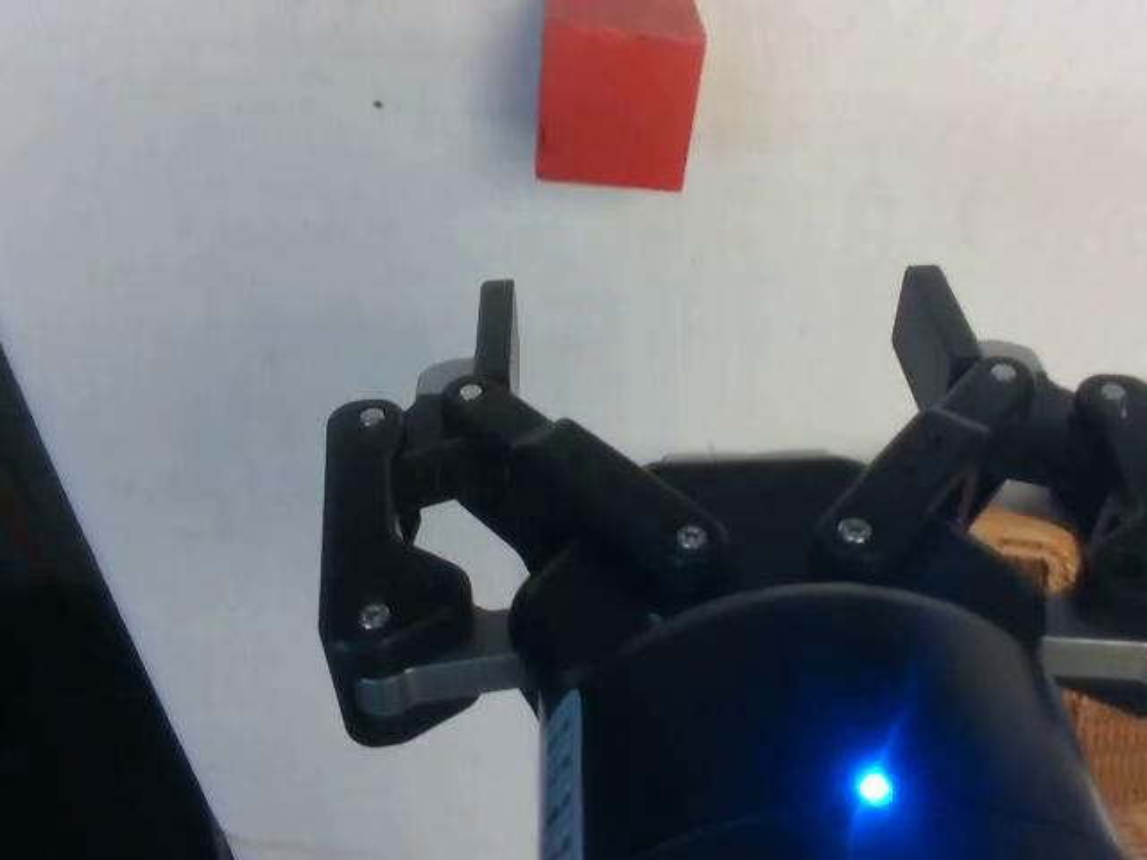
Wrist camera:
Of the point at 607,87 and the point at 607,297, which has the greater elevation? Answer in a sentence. The point at 607,87 is higher.
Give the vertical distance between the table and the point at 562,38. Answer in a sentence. Its height is 0.067 m.
